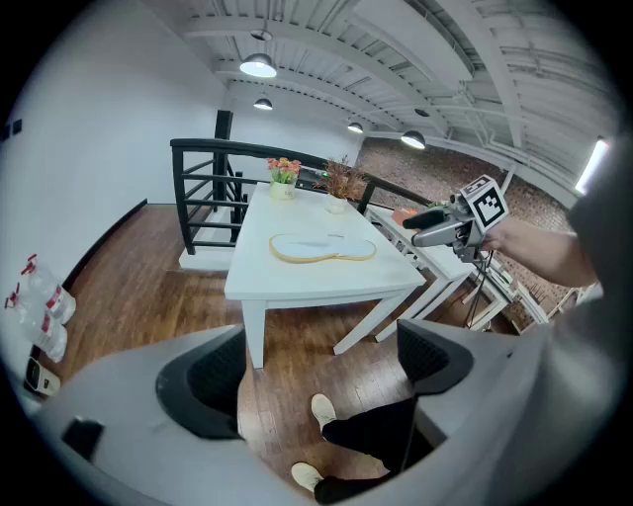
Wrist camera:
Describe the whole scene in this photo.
A wide, fisheye view shows a room with a wooden floor, white walls, a brick wall and hanging lamps. A white table stands in the middle with potted plants and a flat white item with a yellow-orange edge on it. On the right, a person's hand holds a gripper with a black-and-white square marker.
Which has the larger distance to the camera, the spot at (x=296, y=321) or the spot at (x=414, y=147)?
Of the spot at (x=296, y=321) and the spot at (x=414, y=147), the one farther from the camera is the spot at (x=414, y=147).
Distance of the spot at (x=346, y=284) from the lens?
The spot at (x=346, y=284) appears at a camera distance of 36.5 cm.
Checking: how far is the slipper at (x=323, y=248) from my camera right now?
The slipper at (x=323, y=248) has a depth from the camera of 45.2 cm.
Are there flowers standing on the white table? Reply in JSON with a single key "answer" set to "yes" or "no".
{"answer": "yes"}
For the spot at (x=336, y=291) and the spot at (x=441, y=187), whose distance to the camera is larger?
Of the spot at (x=336, y=291) and the spot at (x=441, y=187), the camera is farther from the spot at (x=441, y=187).
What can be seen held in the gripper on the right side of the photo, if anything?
Nothing that can be seen
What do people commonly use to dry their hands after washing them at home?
A towel
